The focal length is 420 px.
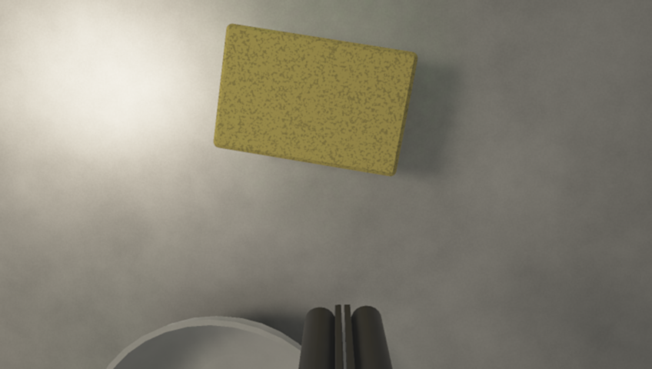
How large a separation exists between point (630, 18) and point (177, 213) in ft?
0.871

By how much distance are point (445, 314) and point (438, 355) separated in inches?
1.05

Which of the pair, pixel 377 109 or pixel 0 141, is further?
pixel 0 141

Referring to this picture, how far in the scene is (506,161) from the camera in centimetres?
23.0

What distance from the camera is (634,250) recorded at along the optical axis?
0.769 ft

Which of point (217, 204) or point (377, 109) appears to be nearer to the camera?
point (377, 109)

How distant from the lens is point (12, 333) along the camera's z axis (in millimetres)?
265

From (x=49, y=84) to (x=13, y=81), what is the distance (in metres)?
0.021

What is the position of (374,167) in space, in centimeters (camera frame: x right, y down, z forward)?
(2.3, -0.8, 20.1)

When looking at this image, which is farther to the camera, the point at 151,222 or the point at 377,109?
the point at 151,222

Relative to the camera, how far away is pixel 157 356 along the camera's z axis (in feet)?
0.793

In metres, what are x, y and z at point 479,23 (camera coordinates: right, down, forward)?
(0.080, -0.084, 0.220)

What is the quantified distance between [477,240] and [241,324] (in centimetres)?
13.7

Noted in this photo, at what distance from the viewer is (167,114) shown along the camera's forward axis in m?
0.237

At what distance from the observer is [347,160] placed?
0.659 feet

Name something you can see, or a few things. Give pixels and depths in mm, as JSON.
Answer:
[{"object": "sponge", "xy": [314, 99], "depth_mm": 197}]

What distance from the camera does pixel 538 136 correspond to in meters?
0.227

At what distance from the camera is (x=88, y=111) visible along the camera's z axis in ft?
0.785
